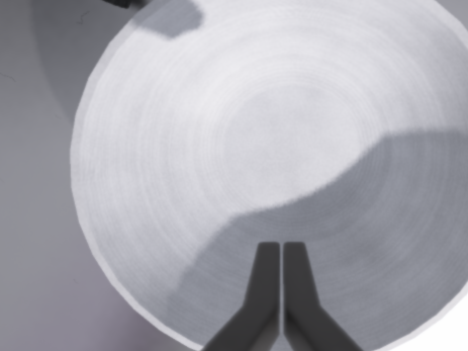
Looking at this frame, how far are the fingertips from point (x=338, y=261)?
Answer:
About 87 mm.
Is point (x=183, y=34) sitting left or right of the fingertips?
Answer:
Left.
the bowl near (x=294, y=150) less than 50 mm from the end effector fingertips
(yes/no)
Answer:
No.
